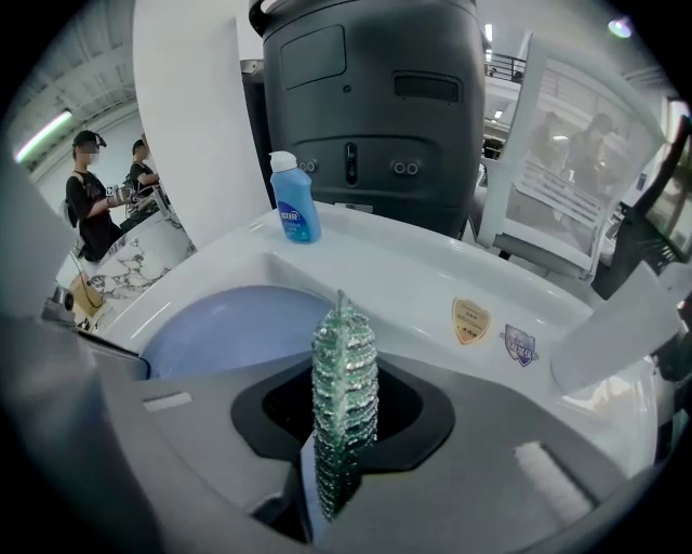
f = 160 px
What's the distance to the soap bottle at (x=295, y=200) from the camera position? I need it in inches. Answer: It's about 6.9 in away.
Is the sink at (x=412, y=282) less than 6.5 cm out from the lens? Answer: Nope
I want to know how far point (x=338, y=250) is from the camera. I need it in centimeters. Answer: 19.7 cm or so.
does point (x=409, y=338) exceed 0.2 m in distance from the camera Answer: Nope
